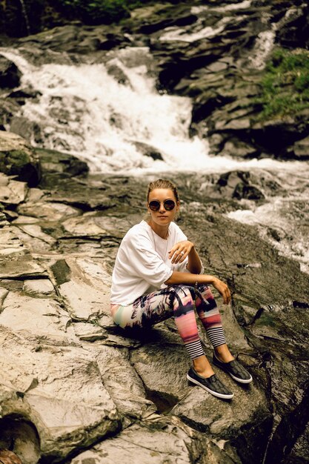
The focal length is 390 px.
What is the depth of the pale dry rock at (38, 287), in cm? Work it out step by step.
Opposite edges: (22, 289), (54, 287)
Actual span ≈ 33.0 cm
Span in pixels = √((54 - 22)² + (289 - 287)²) = 32 px
Depth = focal length · actual span / span in pixels = 390 · 33.0 / 32 = 402.2 cm
